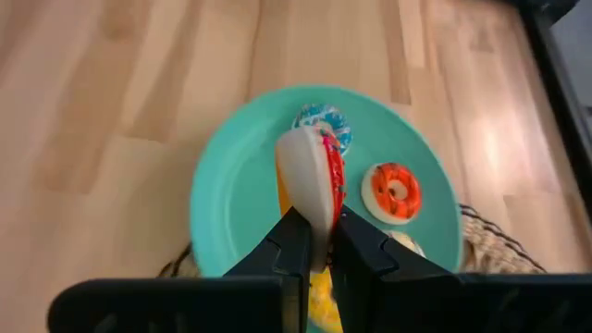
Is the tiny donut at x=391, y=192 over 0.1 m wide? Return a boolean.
False
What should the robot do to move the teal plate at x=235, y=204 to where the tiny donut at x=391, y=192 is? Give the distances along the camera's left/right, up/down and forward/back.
Right by 0.116 m, up by 0.007 m, forward by 0.017 m
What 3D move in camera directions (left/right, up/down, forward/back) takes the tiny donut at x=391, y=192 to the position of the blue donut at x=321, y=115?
Left by 0.053 m, up by 0.061 m, forward by 0.009 m
